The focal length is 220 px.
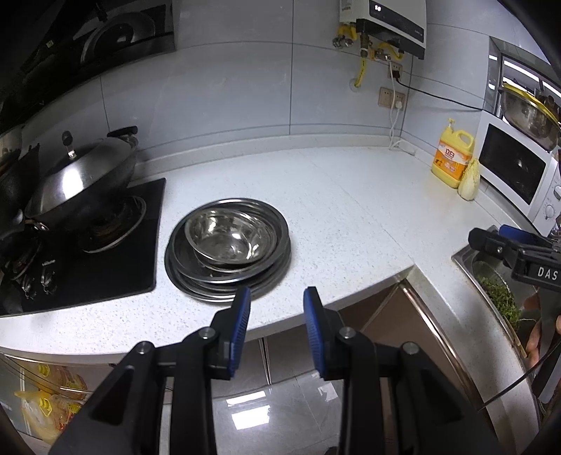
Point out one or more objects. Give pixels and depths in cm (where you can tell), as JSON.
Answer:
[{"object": "lidded wok", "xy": [84, 179]}, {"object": "yellow detergent jug", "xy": [452, 158], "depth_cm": 55.5}, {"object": "black stove", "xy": [116, 266], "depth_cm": 31.8}, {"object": "microwave", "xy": [515, 172]}, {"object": "steel bowl", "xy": [228, 240], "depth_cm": 35.0}, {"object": "cabbage", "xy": [470, 180]}]

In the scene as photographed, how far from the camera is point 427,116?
0.658m

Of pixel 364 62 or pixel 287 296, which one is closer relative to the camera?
pixel 287 296

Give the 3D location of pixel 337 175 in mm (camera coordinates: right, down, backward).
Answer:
(171, -172, -582)

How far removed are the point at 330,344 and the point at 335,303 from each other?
0.241m

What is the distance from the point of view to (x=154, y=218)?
42.2 centimetres

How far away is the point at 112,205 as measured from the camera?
0.341 m

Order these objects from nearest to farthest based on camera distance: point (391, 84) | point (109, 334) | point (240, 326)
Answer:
point (240, 326) → point (109, 334) → point (391, 84)

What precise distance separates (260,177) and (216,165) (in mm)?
163

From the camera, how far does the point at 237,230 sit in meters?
0.360

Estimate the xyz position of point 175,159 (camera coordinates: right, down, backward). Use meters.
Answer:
(-0.324, -0.241, -0.596)

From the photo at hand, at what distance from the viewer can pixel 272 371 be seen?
0.596 m

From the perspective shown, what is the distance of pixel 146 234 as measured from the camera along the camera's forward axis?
0.385m

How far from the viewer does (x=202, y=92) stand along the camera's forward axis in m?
0.503

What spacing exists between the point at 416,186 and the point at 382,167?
138 millimetres

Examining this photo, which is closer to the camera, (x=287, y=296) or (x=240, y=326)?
(x=240, y=326)

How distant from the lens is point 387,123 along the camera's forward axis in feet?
2.585

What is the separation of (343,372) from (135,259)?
0.395 metres
